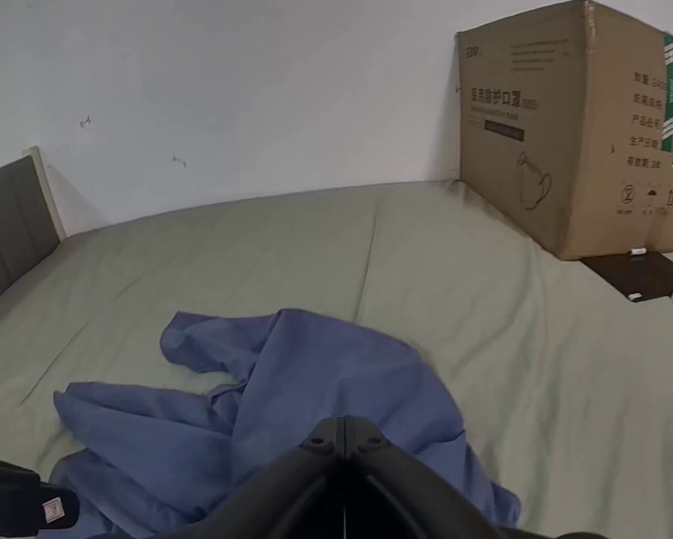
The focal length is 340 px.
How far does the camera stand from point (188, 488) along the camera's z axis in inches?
9.59

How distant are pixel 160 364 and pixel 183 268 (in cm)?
29.6

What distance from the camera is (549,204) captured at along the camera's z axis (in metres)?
0.604

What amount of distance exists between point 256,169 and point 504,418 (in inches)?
38.58

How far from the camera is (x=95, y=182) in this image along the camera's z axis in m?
1.015

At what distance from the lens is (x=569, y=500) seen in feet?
0.696

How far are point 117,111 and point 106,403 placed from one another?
100.4 cm

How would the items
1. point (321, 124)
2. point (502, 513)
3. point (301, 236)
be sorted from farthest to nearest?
point (321, 124)
point (301, 236)
point (502, 513)

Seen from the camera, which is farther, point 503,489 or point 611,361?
point 611,361

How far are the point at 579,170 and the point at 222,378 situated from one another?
0.660 metres

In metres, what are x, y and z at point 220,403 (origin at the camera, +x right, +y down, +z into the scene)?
(-0.125, 0.143, 0.339)

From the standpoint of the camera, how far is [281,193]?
3.585ft

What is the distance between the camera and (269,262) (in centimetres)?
66.0

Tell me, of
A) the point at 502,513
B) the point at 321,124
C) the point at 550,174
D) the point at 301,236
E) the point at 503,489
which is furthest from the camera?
the point at 321,124

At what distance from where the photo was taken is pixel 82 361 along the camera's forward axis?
43.3 cm

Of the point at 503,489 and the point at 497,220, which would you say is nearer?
the point at 503,489

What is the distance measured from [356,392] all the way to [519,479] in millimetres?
178

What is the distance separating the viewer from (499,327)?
42.7 centimetres

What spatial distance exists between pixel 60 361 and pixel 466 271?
70.4cm

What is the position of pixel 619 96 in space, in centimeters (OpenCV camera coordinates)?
(49.7, -31.1, 41.9)

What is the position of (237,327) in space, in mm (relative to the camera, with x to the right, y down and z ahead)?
(-130, 75, 436)

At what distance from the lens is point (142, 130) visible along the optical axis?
956 mm
